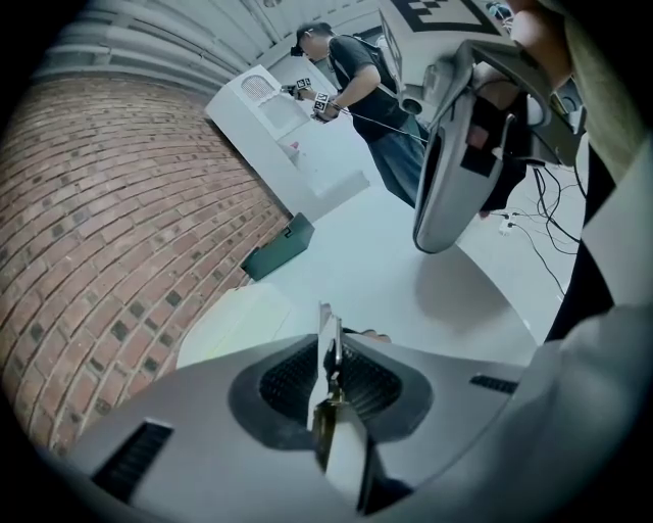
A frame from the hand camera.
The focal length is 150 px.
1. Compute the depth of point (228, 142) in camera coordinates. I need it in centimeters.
Point (228, 142) sits 89.2 centimeters from the camera.
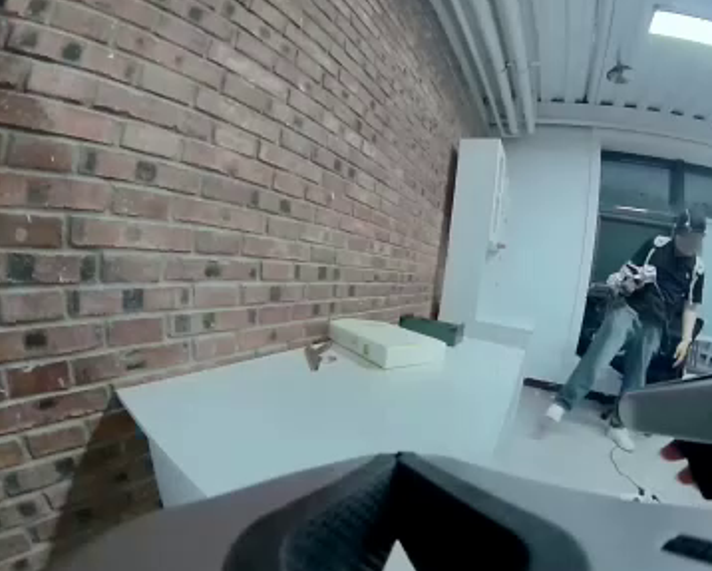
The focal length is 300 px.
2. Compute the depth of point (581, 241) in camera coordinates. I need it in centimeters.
Point (581, 241) sits 234.1 centimeters from the camera.
